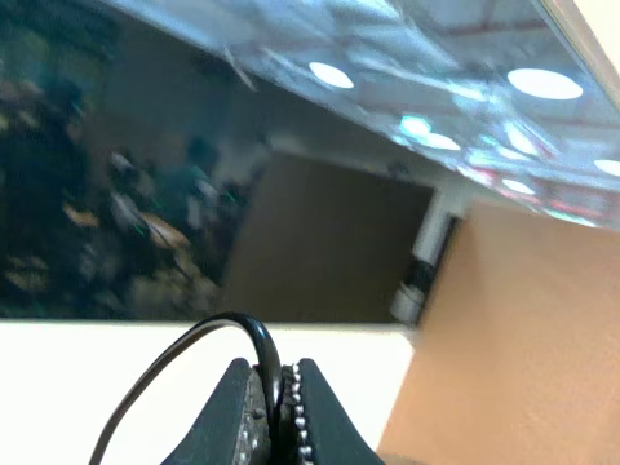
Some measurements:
<question>what is distance of point (367, 269) to the camera</question>
<answer>~99.4cm</answer>
<question>what is distance of point (540, 327) to the camera</question>
<answer>~91.4cm</answer>
<question>what is distance of point (345, 133) to the camera</question>
<answer>~84.6cm</answer>
